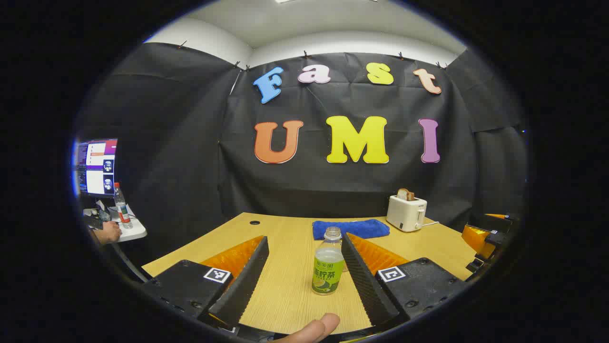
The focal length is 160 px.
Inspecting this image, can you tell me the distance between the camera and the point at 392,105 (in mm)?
706

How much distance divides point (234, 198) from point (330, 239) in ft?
2.52

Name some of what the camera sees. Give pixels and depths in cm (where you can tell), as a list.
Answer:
- water bottle (328,267)
- toaster (407,213): 51.7 cm
- towel (350,228): 57.3 cm
- bread slice (406,194): 60.1 cm
- wooden counter (285,295)

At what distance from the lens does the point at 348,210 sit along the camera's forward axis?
755mm

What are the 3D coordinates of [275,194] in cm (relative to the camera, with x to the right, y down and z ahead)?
(-15.9, 12.4, 80.8)

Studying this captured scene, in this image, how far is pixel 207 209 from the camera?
750 millimetres

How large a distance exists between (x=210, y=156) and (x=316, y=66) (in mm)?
968

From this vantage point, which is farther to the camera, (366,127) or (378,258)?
(366,127)

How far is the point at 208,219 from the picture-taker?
2.431 feet

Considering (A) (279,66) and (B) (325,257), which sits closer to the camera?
(B) (325,257)

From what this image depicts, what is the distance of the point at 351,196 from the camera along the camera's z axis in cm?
74.4

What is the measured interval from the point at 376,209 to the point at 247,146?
32.93 inches

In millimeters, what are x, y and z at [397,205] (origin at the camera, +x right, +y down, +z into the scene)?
(434, 163, 607)

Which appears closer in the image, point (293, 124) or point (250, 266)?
point (250, 266)

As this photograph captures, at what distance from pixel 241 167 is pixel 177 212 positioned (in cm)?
48.2

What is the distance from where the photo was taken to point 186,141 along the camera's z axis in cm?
63.9

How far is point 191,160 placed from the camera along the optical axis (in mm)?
676

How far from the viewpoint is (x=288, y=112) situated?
2.693ft
